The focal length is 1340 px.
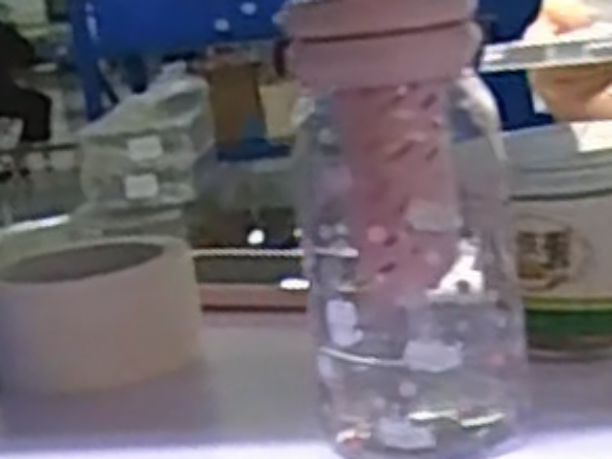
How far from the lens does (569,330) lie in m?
0.571

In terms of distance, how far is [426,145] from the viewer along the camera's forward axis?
0.467 meters

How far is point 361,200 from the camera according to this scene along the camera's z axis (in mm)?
467

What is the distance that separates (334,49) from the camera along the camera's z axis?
46.1 cm

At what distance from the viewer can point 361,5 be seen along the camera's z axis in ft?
1.500

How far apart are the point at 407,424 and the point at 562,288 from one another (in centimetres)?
12.3

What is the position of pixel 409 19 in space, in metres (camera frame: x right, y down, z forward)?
(0.036, -0.071, 0.460)

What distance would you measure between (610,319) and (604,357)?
0.017 metres

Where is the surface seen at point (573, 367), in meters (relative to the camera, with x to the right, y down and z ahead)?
(0.115, 0.059, 0.565)

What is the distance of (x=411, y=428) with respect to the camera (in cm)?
46.4

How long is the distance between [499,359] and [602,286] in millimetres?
103

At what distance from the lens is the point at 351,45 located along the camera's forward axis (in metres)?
0.461

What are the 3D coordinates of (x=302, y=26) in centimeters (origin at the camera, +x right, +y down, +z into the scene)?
(0.0, -6.9, 46.2)

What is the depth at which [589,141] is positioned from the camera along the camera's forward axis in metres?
0.553

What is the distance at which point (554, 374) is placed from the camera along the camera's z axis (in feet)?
1.840

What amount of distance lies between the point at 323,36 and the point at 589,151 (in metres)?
0.150
